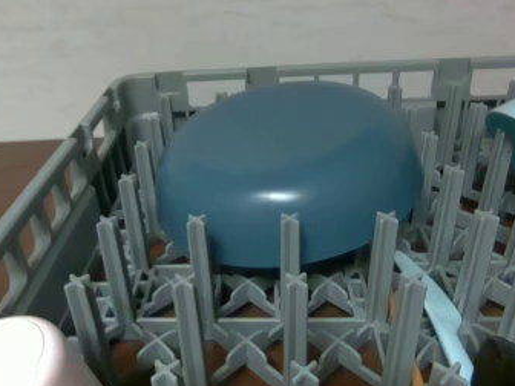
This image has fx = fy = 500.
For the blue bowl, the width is 6.8 inches.
